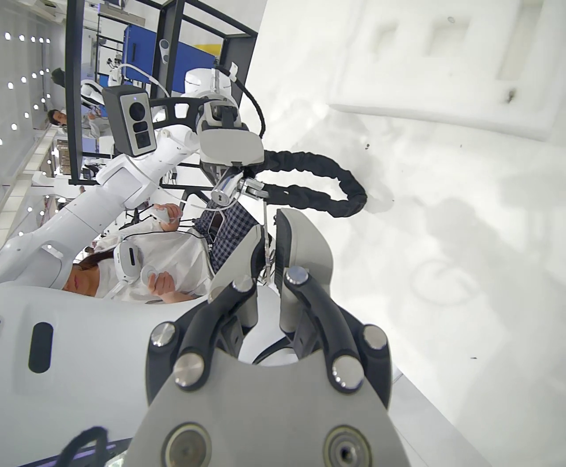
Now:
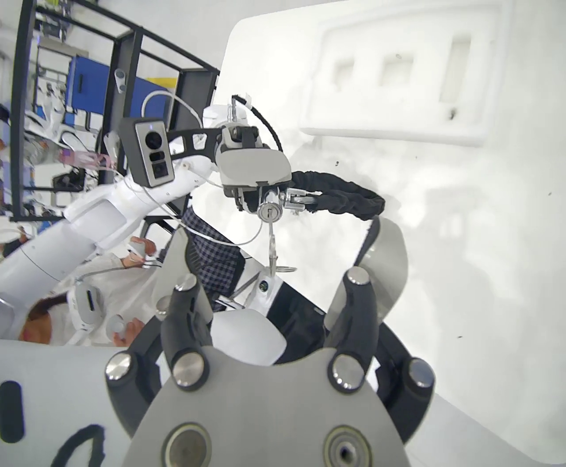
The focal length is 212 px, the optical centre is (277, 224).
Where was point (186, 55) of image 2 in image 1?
[230, 21]
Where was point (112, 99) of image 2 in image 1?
[159, 69]
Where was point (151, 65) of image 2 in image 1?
[200, 32]
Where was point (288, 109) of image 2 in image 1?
[321, 81]
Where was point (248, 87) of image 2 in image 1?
[281, 54]
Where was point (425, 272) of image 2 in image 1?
[449, 281]
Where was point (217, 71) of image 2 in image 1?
[256, 36]
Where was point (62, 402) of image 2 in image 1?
[84, 345]
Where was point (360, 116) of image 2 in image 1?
[397, 92]
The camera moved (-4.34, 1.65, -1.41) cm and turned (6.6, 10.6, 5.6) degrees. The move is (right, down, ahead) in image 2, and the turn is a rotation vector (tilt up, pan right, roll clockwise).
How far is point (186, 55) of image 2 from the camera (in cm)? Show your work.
Match in image 1: (230, 21)
Lens distortion: too large to triangulate
Depth ≈ 85.7 cm
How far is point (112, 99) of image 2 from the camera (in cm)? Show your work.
Match in image 1: (159, 69)
Lens distortion: too large to triangulate
Depth ≈ 94.5 cm
